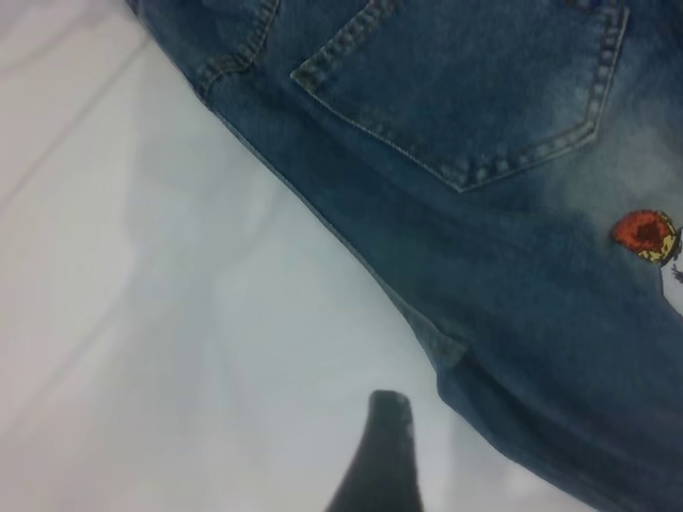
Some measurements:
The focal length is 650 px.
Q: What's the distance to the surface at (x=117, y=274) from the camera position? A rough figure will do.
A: Approx. 14 in
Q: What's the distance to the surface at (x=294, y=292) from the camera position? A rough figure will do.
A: Approx. 13 in
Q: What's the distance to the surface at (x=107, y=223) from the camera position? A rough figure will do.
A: Approx. 15 in
